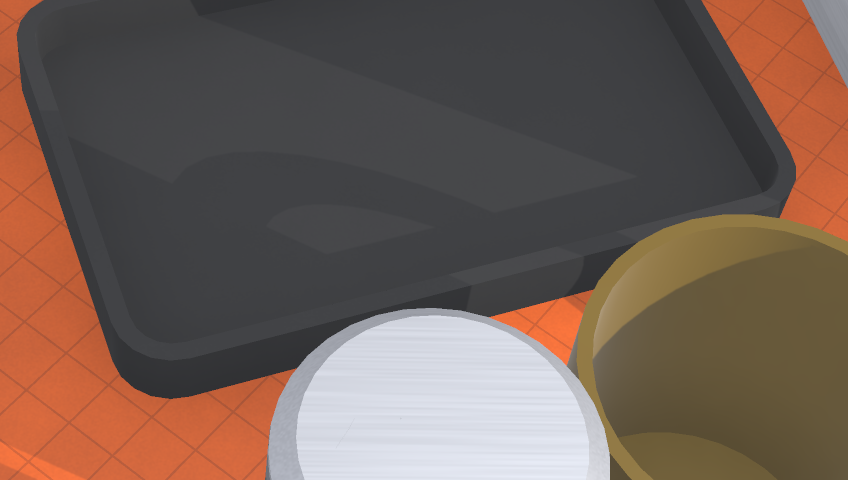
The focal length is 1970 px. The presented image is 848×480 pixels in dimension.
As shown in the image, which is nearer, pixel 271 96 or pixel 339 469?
pixel 339 469

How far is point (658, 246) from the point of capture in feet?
1.265

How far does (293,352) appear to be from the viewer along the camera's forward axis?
1.493ft

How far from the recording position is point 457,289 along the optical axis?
45.9 centimetres

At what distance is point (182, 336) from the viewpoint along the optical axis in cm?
46.0

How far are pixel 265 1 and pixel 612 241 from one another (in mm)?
119

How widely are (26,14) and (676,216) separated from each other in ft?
0.554

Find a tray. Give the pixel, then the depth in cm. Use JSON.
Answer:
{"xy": [372, 160], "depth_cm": 49.5}

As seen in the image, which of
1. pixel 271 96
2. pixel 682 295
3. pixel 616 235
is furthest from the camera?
pixel 271 96

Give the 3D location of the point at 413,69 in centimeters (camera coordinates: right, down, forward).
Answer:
(-0.3, -4.4, 51.4)

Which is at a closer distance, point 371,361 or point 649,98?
point 371,361

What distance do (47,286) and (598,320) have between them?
151 mm

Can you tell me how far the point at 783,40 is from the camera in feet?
1.765

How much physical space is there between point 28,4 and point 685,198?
0.178 metres

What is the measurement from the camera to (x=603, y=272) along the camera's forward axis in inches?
18.83

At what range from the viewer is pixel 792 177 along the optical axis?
48.9 centimetres

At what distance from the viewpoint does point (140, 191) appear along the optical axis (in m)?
0.482

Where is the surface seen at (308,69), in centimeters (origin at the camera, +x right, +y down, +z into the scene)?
(-3.0, -4.4, 51.0)
